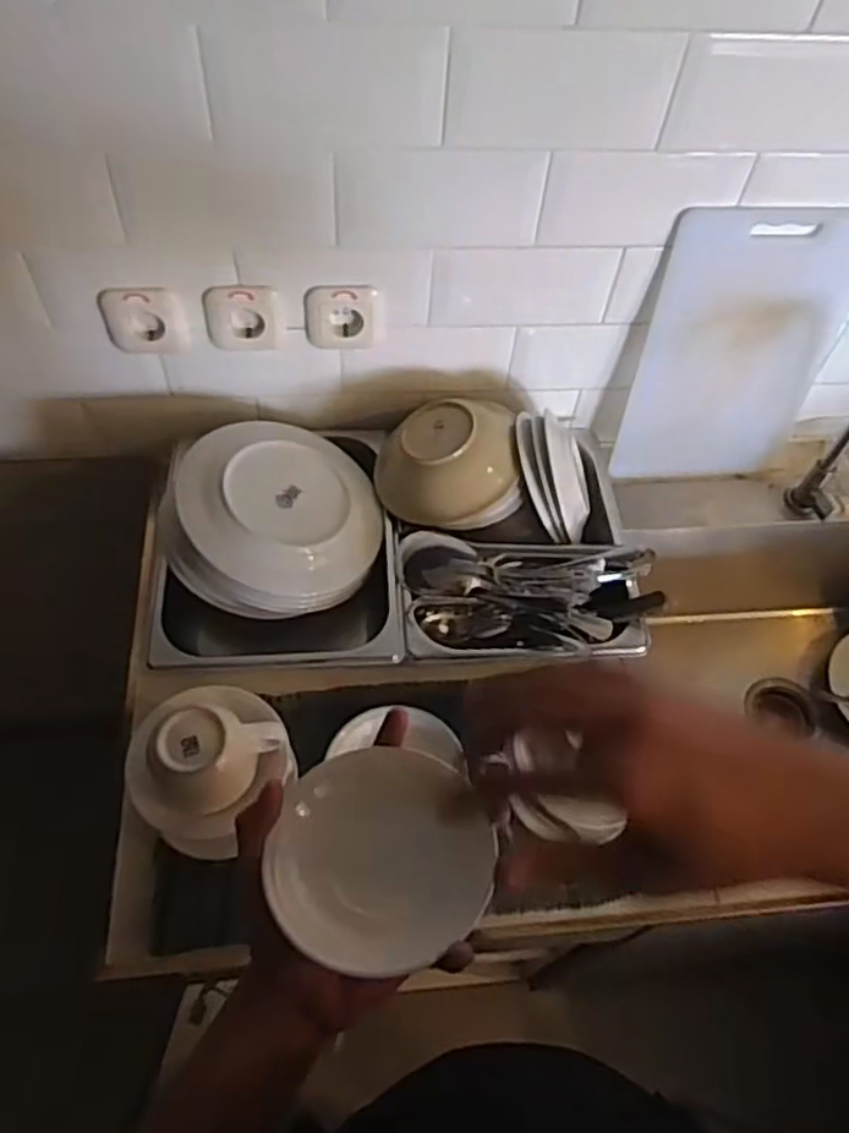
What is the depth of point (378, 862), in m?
0.457
